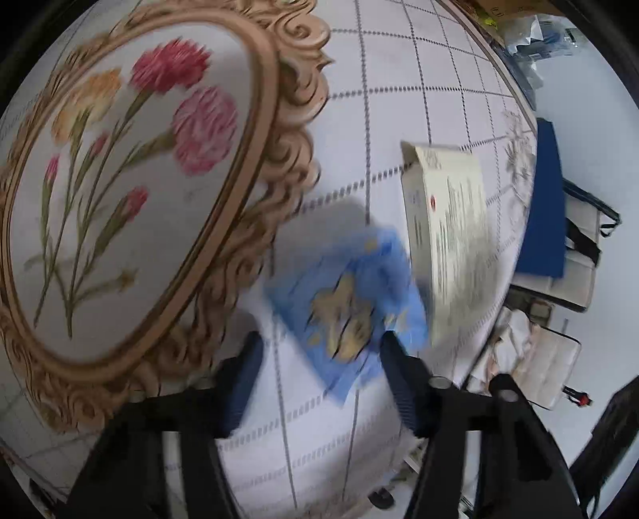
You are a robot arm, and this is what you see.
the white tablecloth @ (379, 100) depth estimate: 6 inches
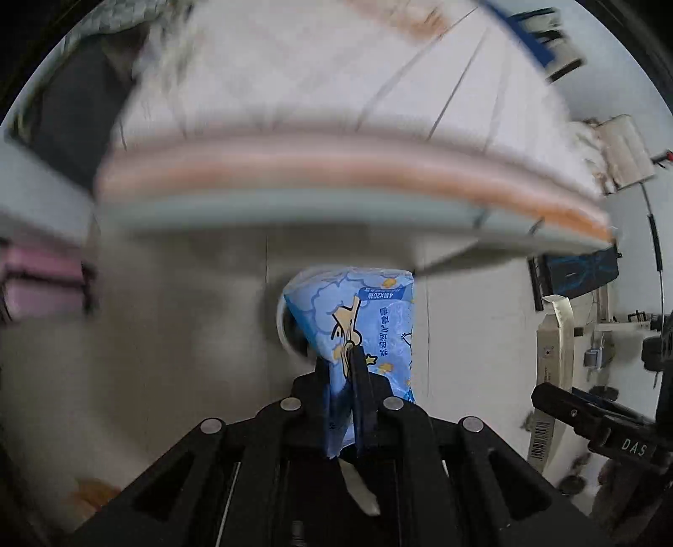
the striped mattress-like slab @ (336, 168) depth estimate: 7 inches
